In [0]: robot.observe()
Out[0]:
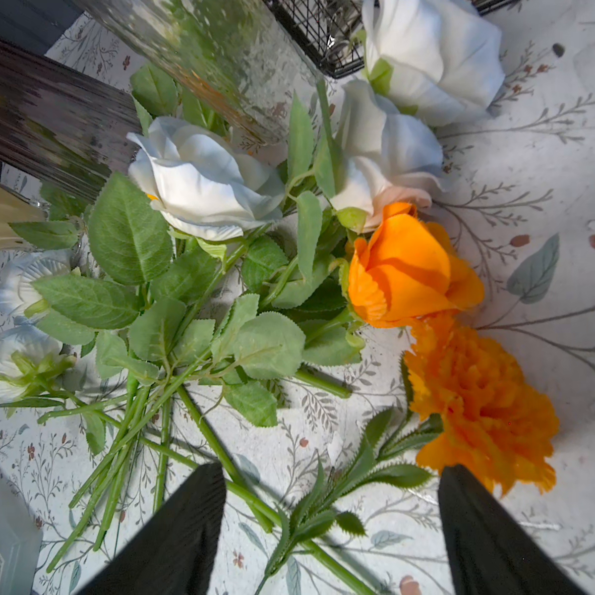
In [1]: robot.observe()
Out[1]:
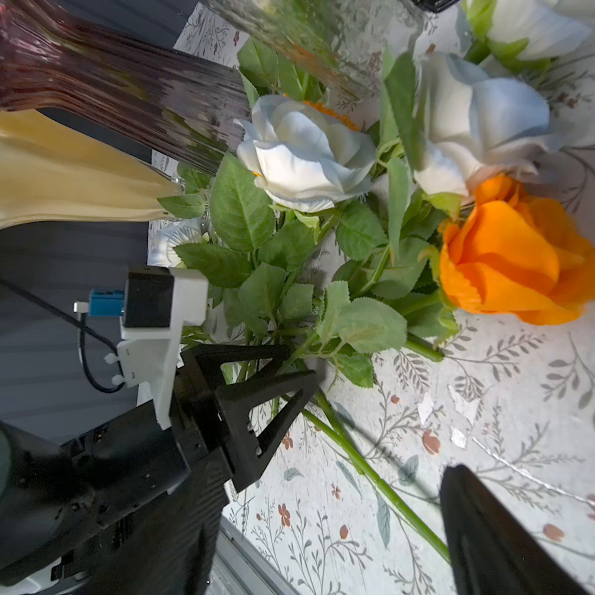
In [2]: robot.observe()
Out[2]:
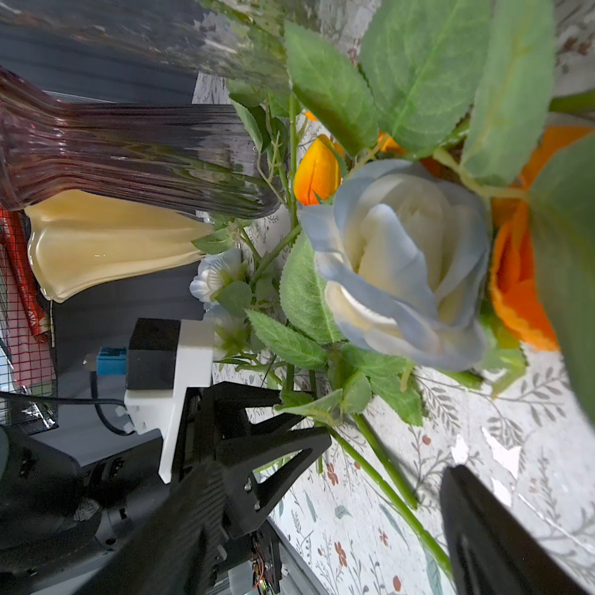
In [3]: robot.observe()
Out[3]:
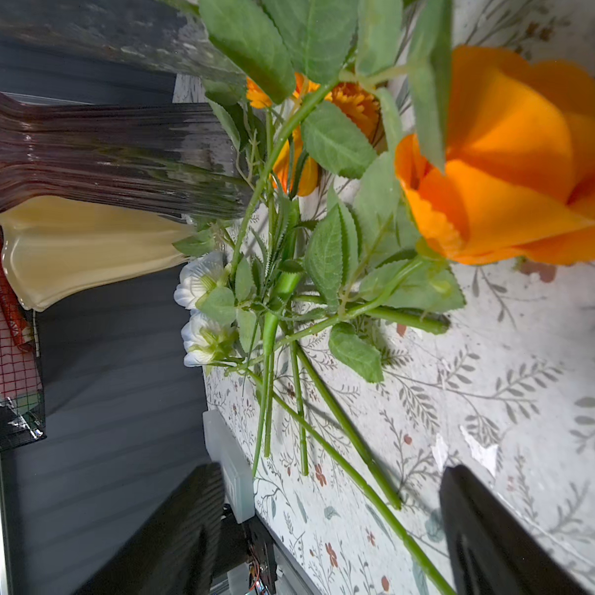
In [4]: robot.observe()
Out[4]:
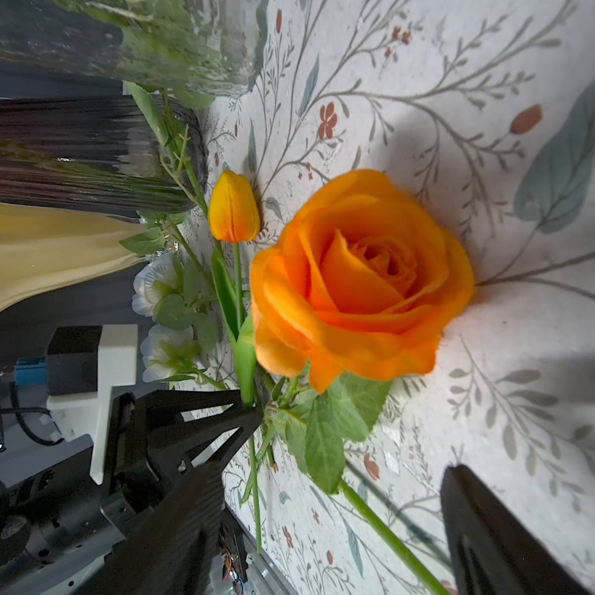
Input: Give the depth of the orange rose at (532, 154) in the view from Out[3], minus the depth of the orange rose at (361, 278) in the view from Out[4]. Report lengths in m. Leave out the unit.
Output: -0.022
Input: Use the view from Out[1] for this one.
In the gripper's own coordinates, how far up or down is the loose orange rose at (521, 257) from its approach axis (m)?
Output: up: 0.043
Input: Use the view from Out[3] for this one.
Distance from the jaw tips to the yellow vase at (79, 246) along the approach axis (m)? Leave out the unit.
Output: 0.301
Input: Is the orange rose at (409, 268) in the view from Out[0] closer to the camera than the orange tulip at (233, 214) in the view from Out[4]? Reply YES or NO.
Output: YES
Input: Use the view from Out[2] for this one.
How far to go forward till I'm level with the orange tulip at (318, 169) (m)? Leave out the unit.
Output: 0.167
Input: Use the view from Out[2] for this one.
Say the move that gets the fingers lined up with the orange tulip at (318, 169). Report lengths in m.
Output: left: 0.012; up: 0.056
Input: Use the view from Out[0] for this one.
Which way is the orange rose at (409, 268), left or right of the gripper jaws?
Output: right
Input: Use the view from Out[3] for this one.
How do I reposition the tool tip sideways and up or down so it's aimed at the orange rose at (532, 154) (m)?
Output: right: 0.044; up: 0.080
